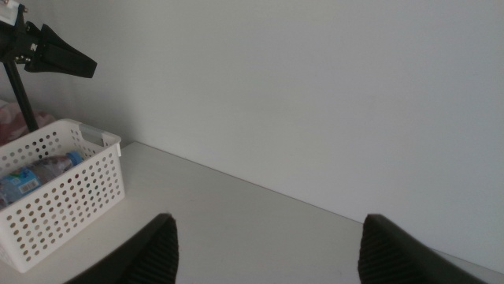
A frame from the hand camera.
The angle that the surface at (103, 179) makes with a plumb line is 4°.
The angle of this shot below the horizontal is 32°.
